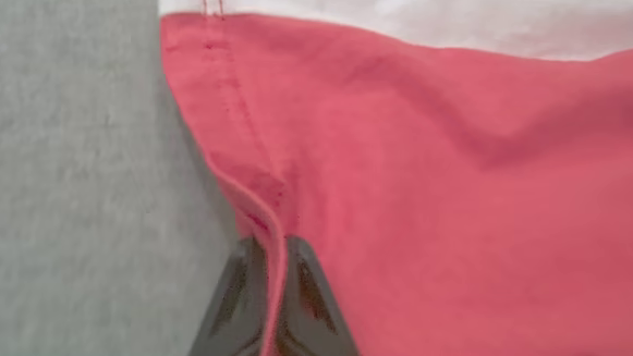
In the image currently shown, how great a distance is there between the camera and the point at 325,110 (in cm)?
14.3

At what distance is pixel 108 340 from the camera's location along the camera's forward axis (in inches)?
3.70

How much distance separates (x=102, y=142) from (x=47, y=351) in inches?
2.14

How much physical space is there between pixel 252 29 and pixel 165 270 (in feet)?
0.262

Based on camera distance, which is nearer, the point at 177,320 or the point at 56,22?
the point at 177,320

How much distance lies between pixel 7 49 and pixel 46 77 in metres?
0.018

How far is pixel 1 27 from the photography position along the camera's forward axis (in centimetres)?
15.1

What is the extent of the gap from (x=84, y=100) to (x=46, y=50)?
0.025 metres

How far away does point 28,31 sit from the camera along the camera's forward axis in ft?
0.498

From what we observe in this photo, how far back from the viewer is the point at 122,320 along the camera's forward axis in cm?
9.7

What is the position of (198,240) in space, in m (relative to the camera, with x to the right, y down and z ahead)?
(-0.025, 0.014, 0.113)

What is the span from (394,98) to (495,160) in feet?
0.104

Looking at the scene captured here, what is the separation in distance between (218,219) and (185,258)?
13mm

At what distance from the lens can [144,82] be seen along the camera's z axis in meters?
0.146

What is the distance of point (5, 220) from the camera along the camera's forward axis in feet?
0.348

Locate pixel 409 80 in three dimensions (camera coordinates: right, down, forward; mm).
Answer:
(26, -27, 155)

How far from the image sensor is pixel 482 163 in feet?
0.469

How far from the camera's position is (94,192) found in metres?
0.116

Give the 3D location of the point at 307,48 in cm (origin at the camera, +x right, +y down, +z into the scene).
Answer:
(-0.3, -3.7, 15.6)

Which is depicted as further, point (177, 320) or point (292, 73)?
point (292, 73)
